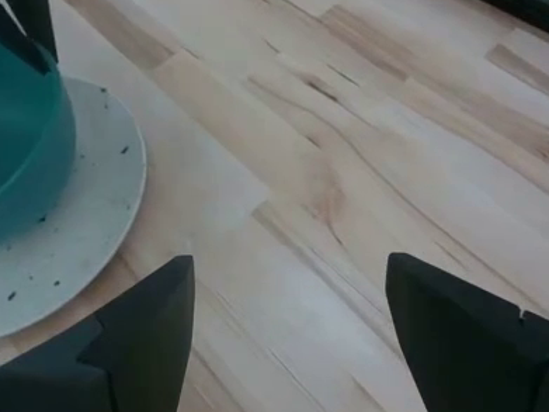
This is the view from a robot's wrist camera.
Depth to the plate at (9,267), please. [m] Leave out the unit.
0.284

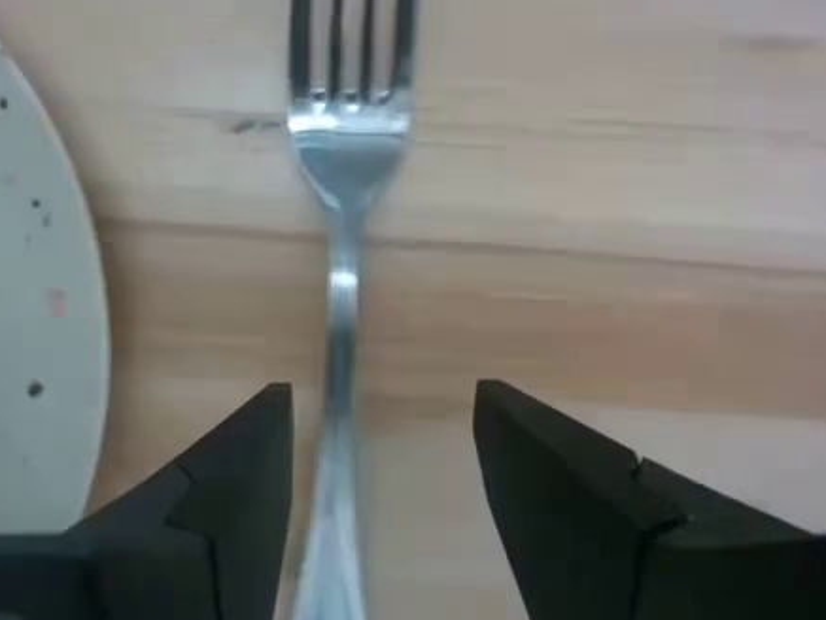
Depth to the fork at (344,241), please. [m] Leave out the unit.
0.137

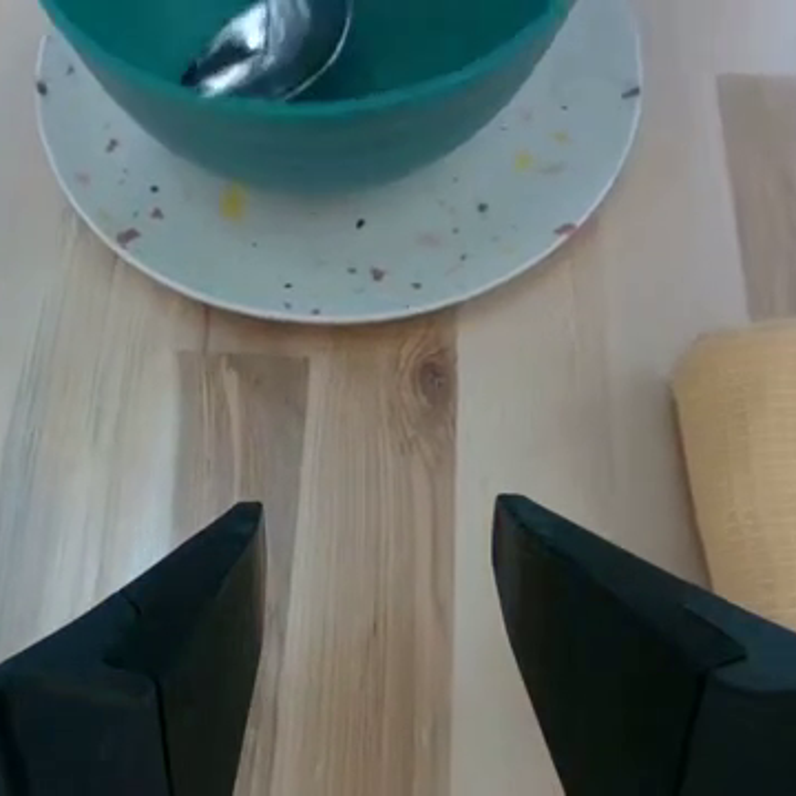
Depth to the speckled white plate at (326,244), please. [m] Leave out the unit.
0.228

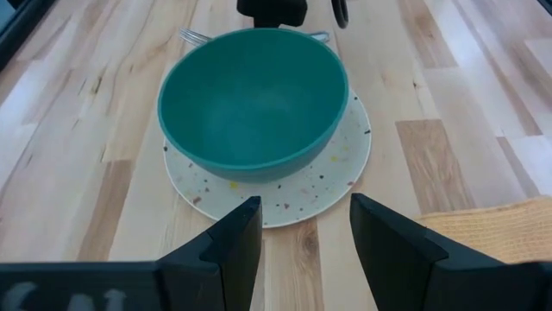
Depth to the plate at (345,168), please. [m] Leave out the unit.
0.251

